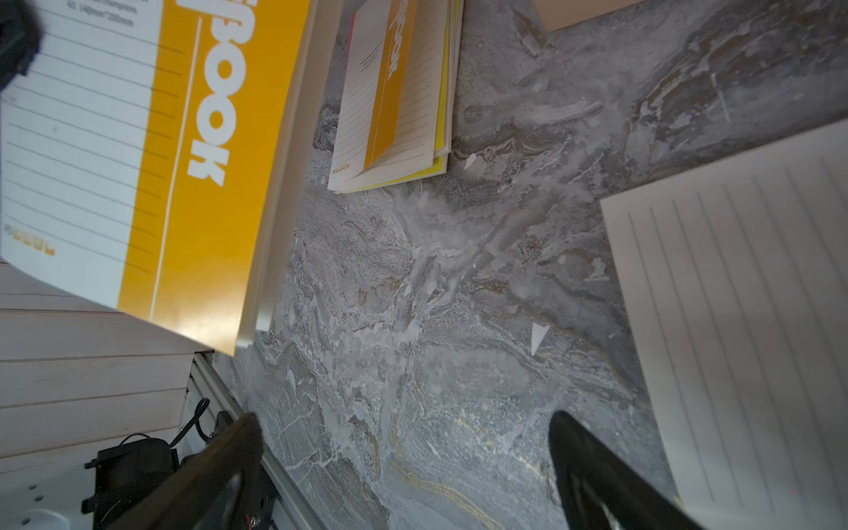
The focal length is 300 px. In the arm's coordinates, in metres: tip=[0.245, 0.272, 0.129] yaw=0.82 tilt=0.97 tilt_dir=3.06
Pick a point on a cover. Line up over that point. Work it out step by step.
Cover: at (138, 160)
Going straight down, the gripper lands at: (539, 389)
Offset right in the image ≈ -0.102 m
Offset up in the image ≈ 0.099 m
Image right, in the arm's axes = (cos(yaw), sin(yaw)) = (cos(0.82), sin(0.82)) = (0.682, 0.731)
Image up, in the arm's axes = (-sin(yaw), cos(yaw)) = (-0.731, 0.682)
Move = offset right · image right + offset up · image up = -0.102 · (0.682, 0.731) + 0.099 · (-0.731, 0.682) = (-0.142, -0.007) m
Target = tip + move = (0.245, 0.272) + (-0.142, -0.007) = (0.103, 0.265) m
Distance to move = √((-0.142)² + (-0.007)²) = 0.142 m
Lined up before moving (within 0.02 m)? 0.142 ≥ 0.02, so no
